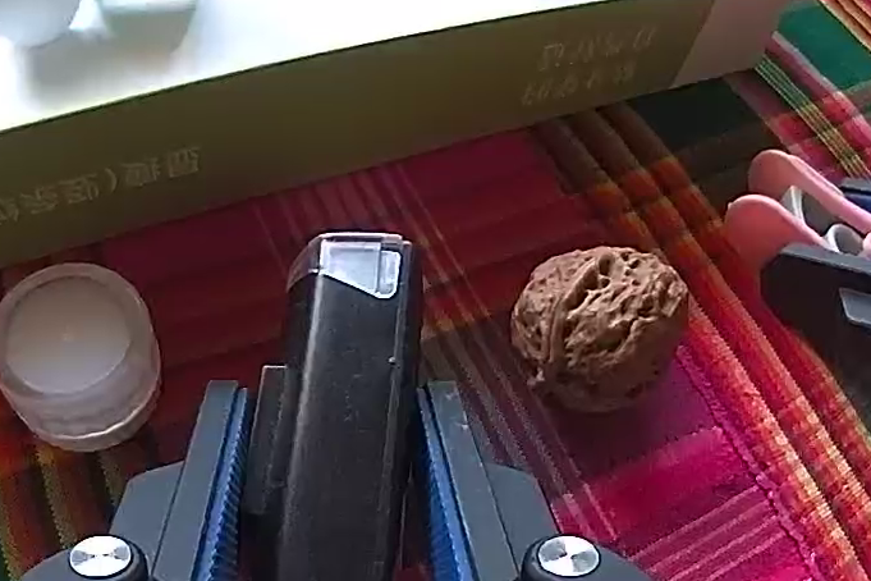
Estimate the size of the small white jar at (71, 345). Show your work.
Actual size: about 3.1 cm
Edges: (34, 272), (120, 442)
Apparent size = sqrt((120 - 34)^2 + (442 - 272)^2) = 191 px
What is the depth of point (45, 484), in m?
0.118
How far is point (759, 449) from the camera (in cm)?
12.7
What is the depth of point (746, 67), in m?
0.192
